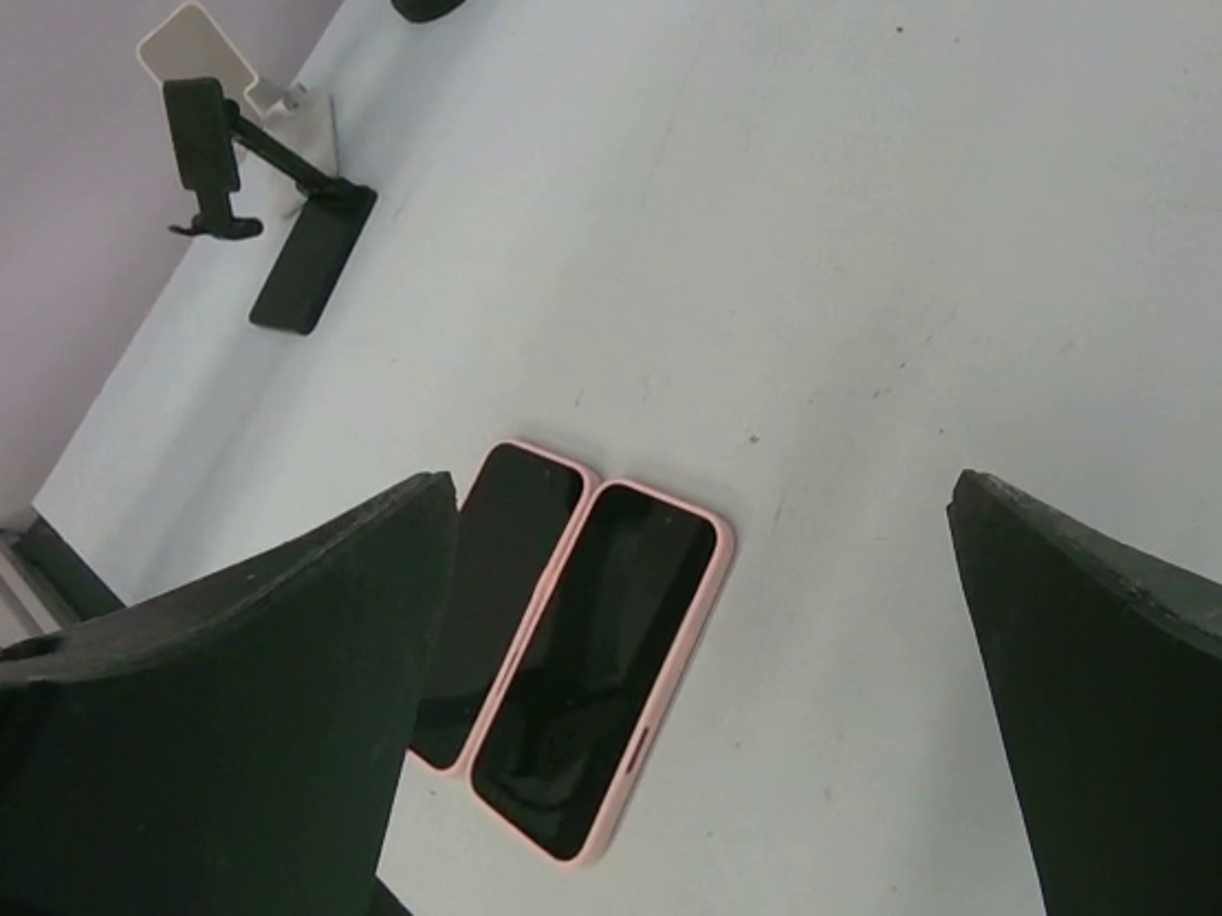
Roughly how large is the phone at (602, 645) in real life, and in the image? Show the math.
Real size ~ 15.1 cm
Opposite edges: (521, 833), (668, 497)
Size in the image = sqrt((668 - 521)**2 + (833 - 497)**2) = 367 px
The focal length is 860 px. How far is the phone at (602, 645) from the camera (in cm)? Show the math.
Distance = focal length * real size / size in the image = 860 * 15.1 / 367 = 35.4 cm
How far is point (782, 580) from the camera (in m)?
0.348
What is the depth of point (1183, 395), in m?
0.303
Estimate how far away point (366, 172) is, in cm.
62.3
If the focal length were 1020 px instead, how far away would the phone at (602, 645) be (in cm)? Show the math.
Distance = focal length * real size / size in the image = 1020 * 15.1 / 367 = 42.0 cm
